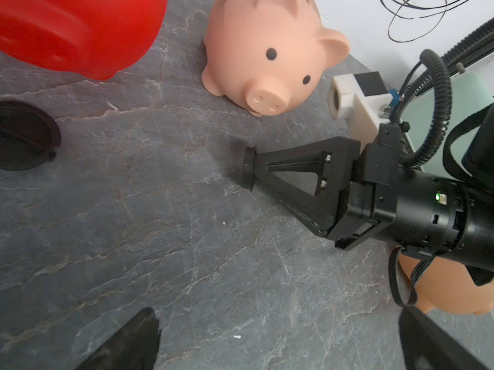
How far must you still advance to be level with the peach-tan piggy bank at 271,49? 13.7 cm along the approach axis.
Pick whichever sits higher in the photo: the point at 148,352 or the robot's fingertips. In the photo, the robot's fingertips appear higher than the point at 148,352.
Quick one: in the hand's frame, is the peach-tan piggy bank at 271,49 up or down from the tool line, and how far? Move 7.4 cm up.
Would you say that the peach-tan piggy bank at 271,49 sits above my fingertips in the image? Yes.
